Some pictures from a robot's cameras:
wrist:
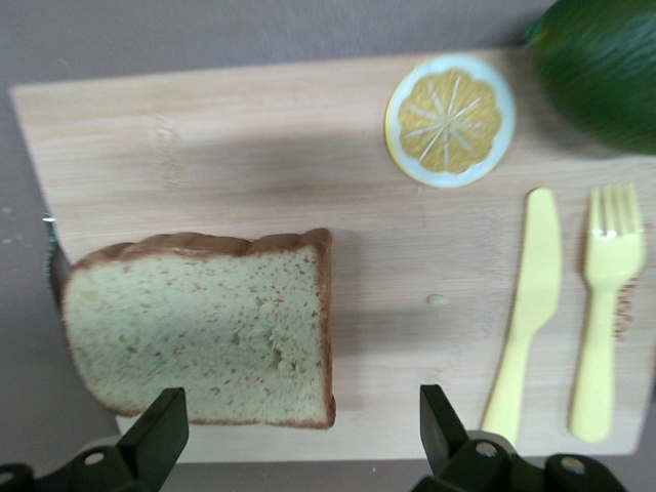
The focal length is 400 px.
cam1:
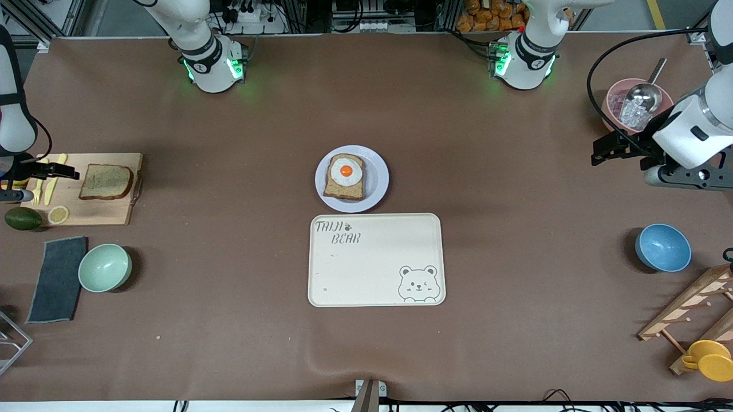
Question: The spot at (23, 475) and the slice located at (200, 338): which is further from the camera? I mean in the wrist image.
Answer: the slice located at (200, 338)

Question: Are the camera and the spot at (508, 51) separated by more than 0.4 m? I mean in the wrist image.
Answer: nope

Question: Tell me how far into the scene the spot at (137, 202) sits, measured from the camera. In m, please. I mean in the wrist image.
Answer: ~0.205 m

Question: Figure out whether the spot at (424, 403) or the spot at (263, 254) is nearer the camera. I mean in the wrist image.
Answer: the spot at (424, 403)

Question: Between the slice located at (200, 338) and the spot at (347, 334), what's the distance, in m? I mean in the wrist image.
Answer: ~0.081 m

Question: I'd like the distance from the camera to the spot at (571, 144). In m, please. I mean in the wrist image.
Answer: ~0.186 m

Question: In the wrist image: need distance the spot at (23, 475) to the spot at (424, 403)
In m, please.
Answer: ~0.116 m

